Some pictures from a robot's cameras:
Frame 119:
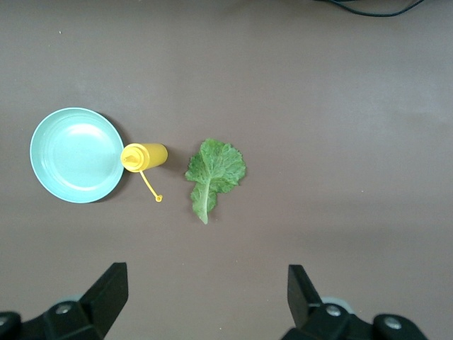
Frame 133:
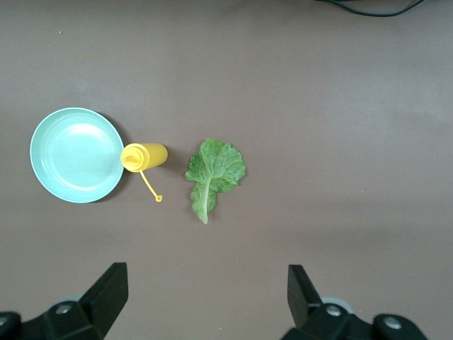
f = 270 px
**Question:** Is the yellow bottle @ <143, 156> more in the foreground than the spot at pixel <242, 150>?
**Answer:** yes

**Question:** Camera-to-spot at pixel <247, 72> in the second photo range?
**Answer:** 56.2 centimeters

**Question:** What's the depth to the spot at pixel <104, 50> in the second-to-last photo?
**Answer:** 56.1 centimeters

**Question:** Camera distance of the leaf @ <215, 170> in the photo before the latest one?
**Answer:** 57.0 centimeters

